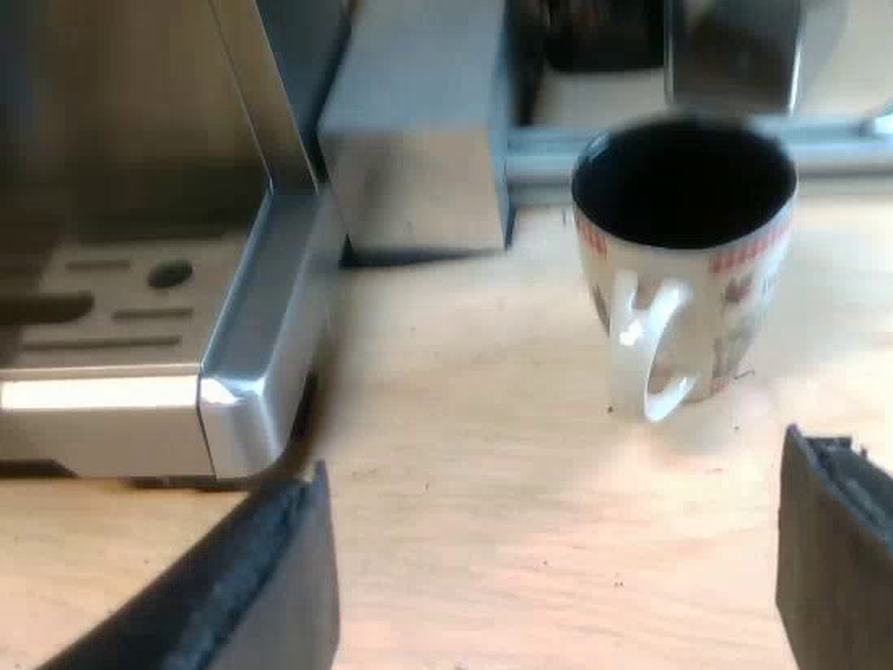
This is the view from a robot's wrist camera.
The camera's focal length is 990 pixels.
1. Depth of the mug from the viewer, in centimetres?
about 33.8 cm
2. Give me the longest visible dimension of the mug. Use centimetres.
about 11.2 cm
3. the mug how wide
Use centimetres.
about 7.3 cm
